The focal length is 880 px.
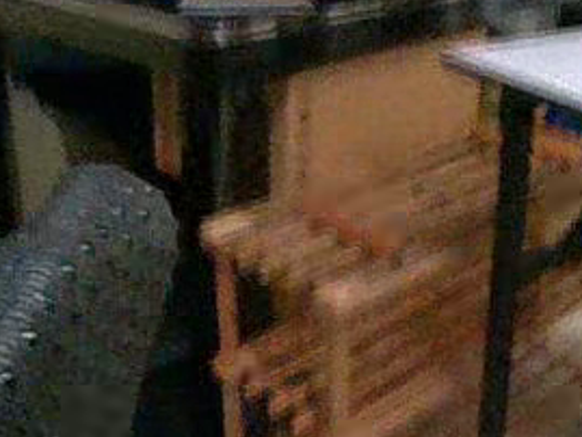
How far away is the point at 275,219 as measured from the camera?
107.7 cm

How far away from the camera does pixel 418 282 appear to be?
3.109 ft

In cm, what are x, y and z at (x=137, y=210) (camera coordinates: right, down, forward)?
(-1.6, -0.1, 9.4)

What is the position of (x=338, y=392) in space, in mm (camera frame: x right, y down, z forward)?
(53, 182, 946)

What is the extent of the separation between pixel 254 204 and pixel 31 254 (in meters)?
1.03

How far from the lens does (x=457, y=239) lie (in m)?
1.00

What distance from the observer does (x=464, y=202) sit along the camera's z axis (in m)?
1.09

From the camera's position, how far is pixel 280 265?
979mm

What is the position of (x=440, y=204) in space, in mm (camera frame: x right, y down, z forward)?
(190, -19, 1094)

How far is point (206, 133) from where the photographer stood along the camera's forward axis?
105.0 centimetres

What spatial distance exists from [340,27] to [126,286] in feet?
3.38

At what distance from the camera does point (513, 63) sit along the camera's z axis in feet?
2.58

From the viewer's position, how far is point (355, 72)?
1.17 metres

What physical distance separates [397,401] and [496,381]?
0.455 ft

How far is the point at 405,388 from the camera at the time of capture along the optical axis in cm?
105.1

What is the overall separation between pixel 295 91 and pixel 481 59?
1.144 feet

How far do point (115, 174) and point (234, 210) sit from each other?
1.00m
